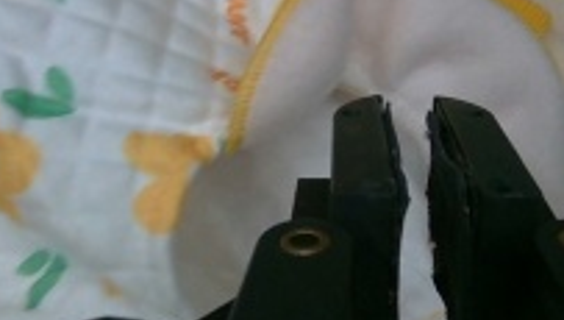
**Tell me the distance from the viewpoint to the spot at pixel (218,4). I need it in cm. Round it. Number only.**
16

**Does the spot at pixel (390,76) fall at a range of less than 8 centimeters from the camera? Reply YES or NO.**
NO

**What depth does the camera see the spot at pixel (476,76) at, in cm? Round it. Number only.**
13

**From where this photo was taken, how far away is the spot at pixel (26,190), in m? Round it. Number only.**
0.14

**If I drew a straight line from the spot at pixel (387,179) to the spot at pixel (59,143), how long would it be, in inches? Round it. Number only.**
4

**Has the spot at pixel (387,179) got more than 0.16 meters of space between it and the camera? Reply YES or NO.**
NO

